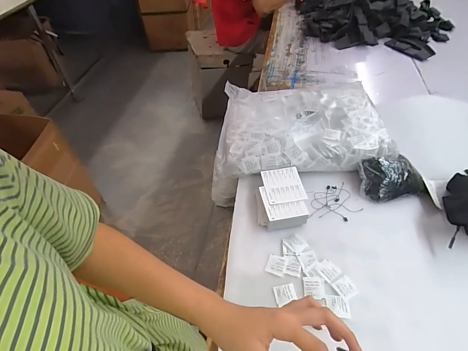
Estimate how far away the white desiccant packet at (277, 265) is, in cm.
59.0
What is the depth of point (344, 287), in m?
0.55
